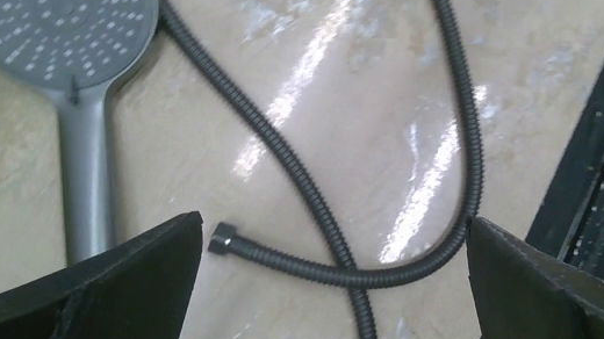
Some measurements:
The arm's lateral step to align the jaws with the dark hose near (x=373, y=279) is 20 mm to the right.
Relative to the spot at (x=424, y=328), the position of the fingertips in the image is higher.
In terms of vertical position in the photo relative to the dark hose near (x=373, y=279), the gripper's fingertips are further up.
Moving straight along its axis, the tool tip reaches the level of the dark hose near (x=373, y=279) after 63 mm.
